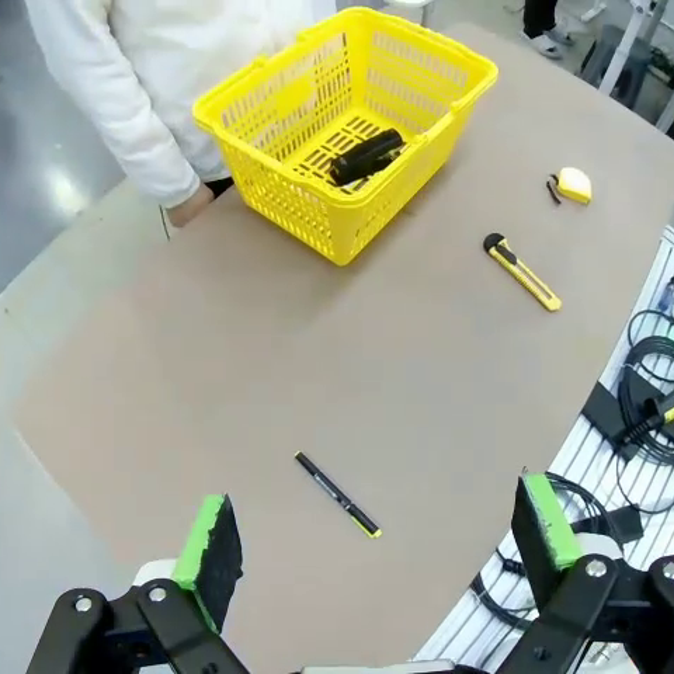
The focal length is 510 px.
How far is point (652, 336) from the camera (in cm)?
80.9
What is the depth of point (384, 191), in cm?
56.7
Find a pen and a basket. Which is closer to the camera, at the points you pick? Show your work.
Pen: pixel (339, 494), depth ≈ 55.7 cm
Basket: pixel (346, 127), depth ≈ 79.1 cm
Compare the depths: 55.7 < 79.1
Answer: pen
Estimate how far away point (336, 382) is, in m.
0.620
